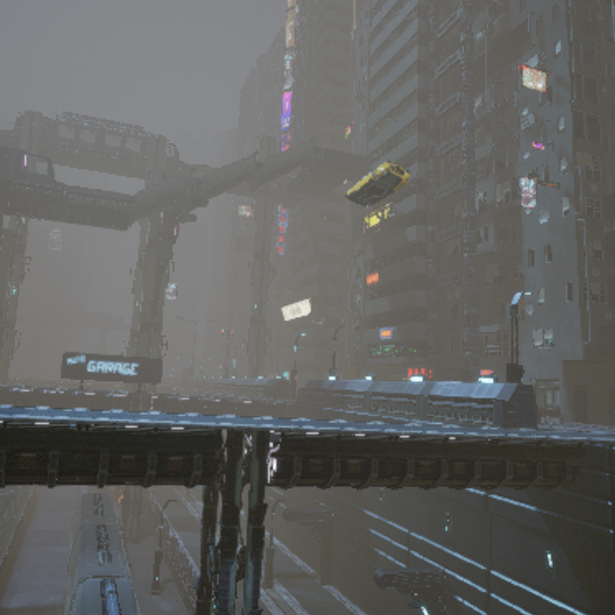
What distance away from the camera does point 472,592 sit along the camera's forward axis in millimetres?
25414

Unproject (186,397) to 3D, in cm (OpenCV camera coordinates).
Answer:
(-1140, 825, 4789)

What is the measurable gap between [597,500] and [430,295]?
2848 centimetres

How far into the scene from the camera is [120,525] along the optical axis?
4265cm

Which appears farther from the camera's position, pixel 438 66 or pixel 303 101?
pixel 303 101

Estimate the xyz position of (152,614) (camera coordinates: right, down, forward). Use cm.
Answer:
(-908, 1762, 2984)

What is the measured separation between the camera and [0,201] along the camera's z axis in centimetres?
4486

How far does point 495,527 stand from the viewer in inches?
978

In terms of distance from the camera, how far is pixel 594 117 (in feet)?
132

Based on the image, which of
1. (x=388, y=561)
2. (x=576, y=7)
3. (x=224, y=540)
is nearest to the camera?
(x=224, y=540)

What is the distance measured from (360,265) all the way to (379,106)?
1761cm

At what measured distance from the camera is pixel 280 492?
156ft

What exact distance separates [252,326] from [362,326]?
54.4 feet

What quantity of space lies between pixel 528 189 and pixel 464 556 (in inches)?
1079

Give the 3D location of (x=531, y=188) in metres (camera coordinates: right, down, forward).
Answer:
(16.44, -9.00, 41.57)

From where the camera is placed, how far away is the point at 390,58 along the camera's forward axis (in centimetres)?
5660

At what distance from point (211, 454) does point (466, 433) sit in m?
8.83

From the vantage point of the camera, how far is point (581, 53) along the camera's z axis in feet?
133

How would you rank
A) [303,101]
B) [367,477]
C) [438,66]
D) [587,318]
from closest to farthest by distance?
[367,477]
[587,318]
[438,66]
[303,101]

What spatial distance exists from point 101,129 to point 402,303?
148ft

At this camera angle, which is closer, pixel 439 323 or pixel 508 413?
pixel 508 413

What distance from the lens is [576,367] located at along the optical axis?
38.3 m

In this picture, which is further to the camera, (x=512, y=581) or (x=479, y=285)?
(x=479, y=285)
